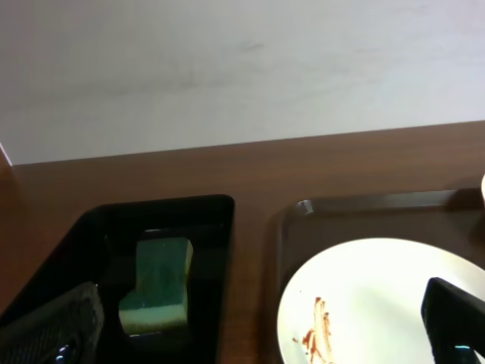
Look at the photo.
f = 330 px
Question: Of the gripper's left or right sides in the wrist camera view, which one has the green sponge?
Answer: Left

Question: Would it be wrong to say the tray @ column 92, row 257 is in the left half of the picture?
Answer: No

Question: From the camera's point of view, which way should the gripper move to get away from the green sponge, left or right?
Answer: Right

